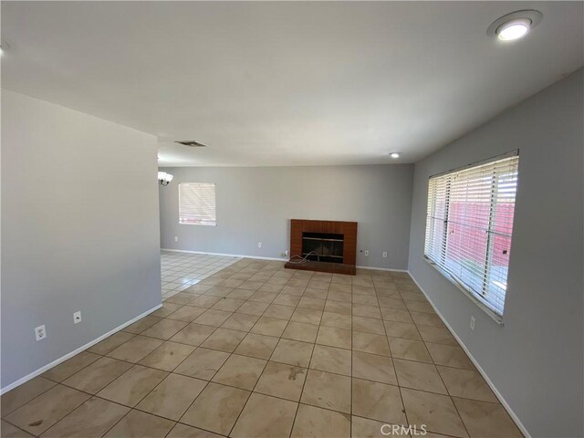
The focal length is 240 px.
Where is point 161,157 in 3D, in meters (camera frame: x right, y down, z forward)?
(-2.54, -1.20, 4.61)

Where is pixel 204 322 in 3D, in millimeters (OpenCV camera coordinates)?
(-1065, 1266, 2883)

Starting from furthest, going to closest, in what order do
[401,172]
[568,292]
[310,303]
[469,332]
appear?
[401,172] > [310,303] > [469,332] > [568,292]

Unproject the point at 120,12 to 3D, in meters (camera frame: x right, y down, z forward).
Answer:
(-0.70, -0.84, 0.96)

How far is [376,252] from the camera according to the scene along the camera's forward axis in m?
5.14

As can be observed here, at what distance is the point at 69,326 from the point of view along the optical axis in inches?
86.2

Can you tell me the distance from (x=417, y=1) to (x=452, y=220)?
2.76 metres

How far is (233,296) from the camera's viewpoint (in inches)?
145

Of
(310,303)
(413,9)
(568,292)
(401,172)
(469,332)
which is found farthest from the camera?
(401,172)

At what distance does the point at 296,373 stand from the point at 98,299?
6.98 feet

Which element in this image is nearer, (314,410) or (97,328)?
(314,410)

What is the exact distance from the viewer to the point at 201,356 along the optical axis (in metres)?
2.27

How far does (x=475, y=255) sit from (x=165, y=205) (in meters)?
6.73

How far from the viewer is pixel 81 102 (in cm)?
196

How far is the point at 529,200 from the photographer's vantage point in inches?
63.7

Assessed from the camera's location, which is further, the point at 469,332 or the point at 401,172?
the point at 401,172

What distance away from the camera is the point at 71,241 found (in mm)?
2168

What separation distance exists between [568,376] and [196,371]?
2500mm

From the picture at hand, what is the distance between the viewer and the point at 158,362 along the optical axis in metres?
2.17

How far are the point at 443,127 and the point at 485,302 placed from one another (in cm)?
171

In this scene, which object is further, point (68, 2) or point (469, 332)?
point (469, 332)

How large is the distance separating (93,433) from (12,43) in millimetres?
2280

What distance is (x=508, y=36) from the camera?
1.05m
